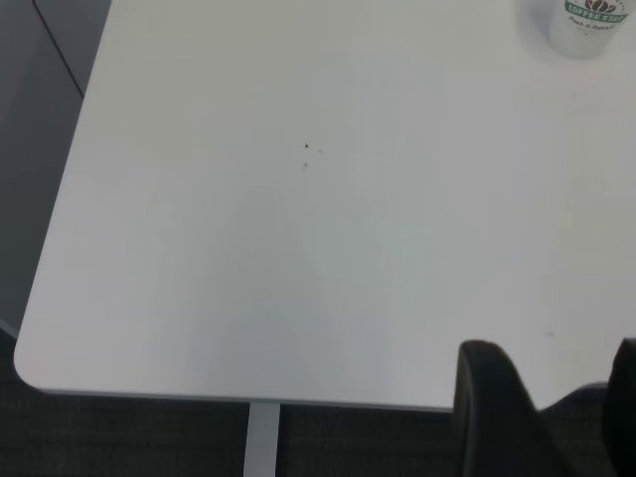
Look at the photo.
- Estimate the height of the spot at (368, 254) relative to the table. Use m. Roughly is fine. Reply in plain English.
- It's 0.00 meters up.
